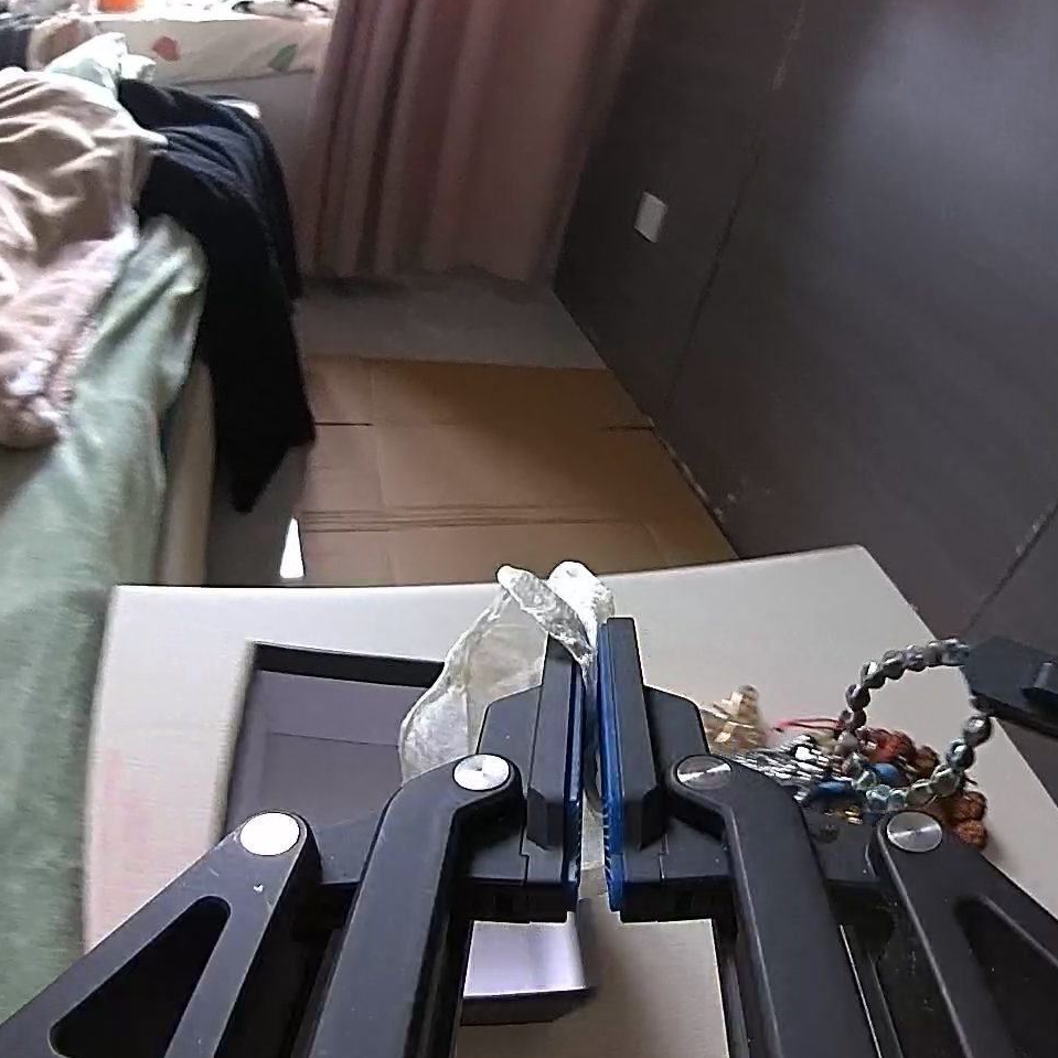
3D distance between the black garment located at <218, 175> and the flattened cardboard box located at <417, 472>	0.564 metres
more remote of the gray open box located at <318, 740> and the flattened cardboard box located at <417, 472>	the flattened cardboard box
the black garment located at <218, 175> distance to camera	0.646 metres
